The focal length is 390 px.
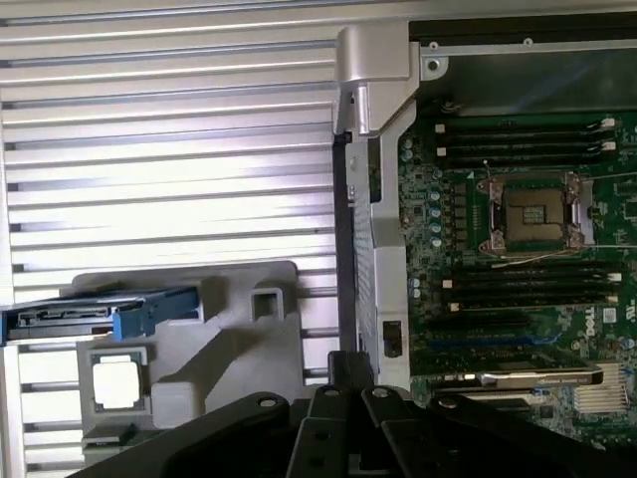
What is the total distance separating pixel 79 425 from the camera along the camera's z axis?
15.11 inches

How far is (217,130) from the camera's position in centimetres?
37.6

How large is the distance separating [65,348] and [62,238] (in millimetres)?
109

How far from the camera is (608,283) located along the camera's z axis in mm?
341

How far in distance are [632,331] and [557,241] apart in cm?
10.9

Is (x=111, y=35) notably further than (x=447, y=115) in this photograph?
Yes

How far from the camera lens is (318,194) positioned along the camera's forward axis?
0.375 meters

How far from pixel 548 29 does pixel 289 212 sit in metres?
0.243

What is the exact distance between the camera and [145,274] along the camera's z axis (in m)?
0.375

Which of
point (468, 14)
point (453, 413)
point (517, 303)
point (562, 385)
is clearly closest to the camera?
point (453, 413)

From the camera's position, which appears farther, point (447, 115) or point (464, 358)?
point (447, 115)

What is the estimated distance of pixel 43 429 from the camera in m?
0.386

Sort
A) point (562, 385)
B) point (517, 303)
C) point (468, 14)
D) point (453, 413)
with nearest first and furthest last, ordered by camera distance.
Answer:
point (453, 413) < point (562, 385) < point (517, 303) < point (468, 14)

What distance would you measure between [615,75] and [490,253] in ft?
0.526

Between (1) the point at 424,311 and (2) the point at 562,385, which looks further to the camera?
(1) the point at 424,311

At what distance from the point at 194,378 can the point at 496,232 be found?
280 mm

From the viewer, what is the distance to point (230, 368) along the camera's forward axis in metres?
0.374

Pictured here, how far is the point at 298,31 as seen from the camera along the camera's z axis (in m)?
0.372

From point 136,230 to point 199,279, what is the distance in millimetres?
80

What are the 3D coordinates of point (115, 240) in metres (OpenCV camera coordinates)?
(-0.197, -0.003, 0.380)

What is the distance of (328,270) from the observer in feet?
1.241

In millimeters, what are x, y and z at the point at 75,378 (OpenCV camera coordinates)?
(-240, 134, 383)

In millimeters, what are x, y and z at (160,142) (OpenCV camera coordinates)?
(-152, -97, 377)
